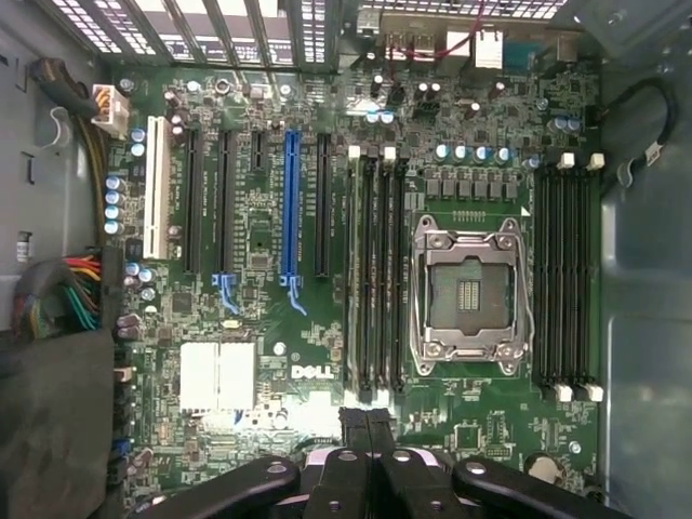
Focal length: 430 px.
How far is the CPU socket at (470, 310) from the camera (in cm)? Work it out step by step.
Physical size ≈ 8.5 cm
Edge pixels: (469, 232), (471, 362)
Size in the image = sqrt((471 - 469)^2 + (362 - 232)^2) = 130 px
Distance = focal length * physical size / size in the image = 430 * 8.5 / 130 = 28.1 cm
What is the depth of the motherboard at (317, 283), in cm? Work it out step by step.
Physical size ≈ 30.7 cm
Edge pixels: (125, 285), (598, 281)
Size in the image = sqrt((598 - 125)^2 + (285 - 281)^2) = 473 px
Distance = focal length * physical size / size in the image = 430 * 30.7 / 473 = 27.9 cm
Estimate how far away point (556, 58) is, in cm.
26.6
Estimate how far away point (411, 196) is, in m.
0.28
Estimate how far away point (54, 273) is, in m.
0.21
